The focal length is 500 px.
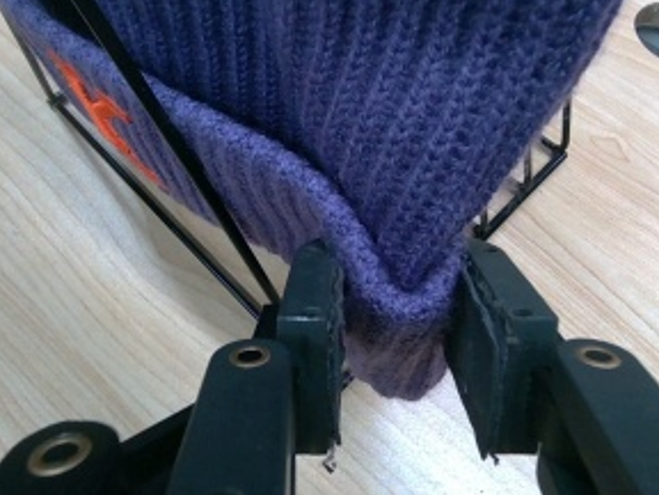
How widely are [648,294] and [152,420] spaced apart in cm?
20.9

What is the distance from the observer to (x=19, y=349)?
196 mm

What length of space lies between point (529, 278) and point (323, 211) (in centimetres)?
15.7

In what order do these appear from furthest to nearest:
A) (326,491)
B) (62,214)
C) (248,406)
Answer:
(62,214), (326,491), (248,406)

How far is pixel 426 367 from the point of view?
9.1cm

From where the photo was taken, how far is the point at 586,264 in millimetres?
213

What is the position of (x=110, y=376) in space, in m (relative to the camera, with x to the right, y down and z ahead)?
(-0.082, 0.049, 0.192)

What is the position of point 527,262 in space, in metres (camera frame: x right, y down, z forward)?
(0.087, 0.006, 0.213)

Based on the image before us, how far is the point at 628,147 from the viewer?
23.9 centimetres

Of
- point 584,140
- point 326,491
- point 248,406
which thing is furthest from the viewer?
point 584,140

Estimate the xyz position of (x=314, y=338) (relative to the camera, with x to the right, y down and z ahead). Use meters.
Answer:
(-0.002, 0.012, 0.068)

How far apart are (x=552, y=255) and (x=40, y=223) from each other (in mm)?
222

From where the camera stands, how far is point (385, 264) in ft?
0.258

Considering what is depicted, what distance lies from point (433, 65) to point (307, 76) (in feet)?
0.065

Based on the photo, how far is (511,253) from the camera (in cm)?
21.5

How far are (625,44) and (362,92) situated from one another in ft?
0.888

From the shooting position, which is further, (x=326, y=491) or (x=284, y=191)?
(x=326, y=491)

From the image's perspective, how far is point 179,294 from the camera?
205 millimetres

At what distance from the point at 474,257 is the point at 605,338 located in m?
0.152

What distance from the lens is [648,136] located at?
24.2 cm

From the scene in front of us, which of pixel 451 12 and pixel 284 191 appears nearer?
pixel 451 12

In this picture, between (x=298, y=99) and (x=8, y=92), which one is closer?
(x=298, y=99)

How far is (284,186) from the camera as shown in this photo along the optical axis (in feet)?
0.277
